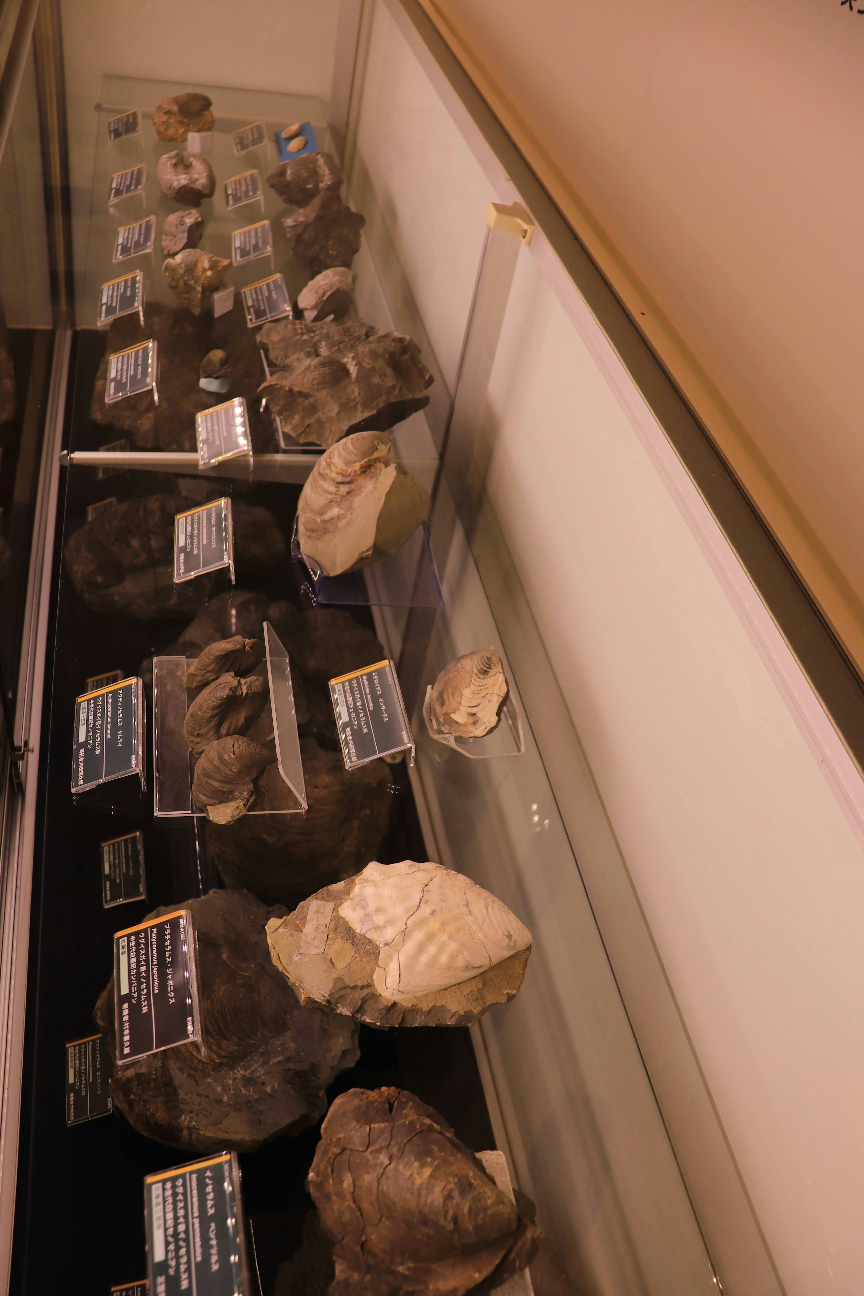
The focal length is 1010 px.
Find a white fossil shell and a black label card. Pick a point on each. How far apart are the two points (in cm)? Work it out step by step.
White fossil shell: pixel (429, 927), depth ≈ 65.5 cm
Black label card: pixel (156, 987), depth ≈ 64.5 cm
Offset in the image plane ≈ 17.9 cm
Depth offset = 65.5 − 64.5 = 1.0 cm
Distance = √(offset in the image plane² + depth offset²) = √(17.9² + 1.0²) = 17.9 cm
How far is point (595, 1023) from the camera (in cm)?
67.9
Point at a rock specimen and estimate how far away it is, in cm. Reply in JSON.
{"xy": [402, 948], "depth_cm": 64.9}
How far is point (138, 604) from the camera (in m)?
0.944
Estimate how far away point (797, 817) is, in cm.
55.9
